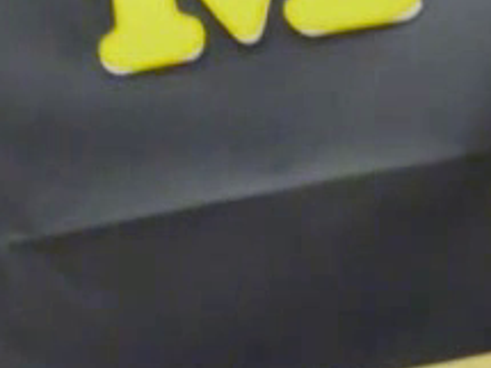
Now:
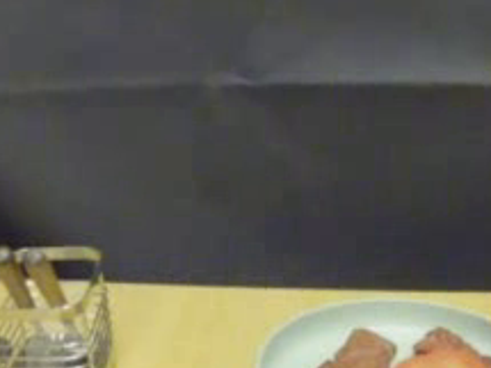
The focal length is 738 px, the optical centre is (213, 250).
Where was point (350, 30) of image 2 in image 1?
[106, 170]
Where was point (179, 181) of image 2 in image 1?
out of view
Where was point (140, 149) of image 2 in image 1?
out of view
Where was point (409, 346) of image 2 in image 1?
out of view
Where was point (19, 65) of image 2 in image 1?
out of view
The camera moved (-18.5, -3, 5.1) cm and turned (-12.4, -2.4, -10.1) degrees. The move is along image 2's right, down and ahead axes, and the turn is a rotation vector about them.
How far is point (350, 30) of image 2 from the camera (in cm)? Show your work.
Match in image 1: (106, 170)
Lens distortion: too large to triangulate
Depth ≈ 69.3 cm
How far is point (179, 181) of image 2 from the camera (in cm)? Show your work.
Match in image 1: out of view, so can't triangulate
Depth ≈ 76.4 cm
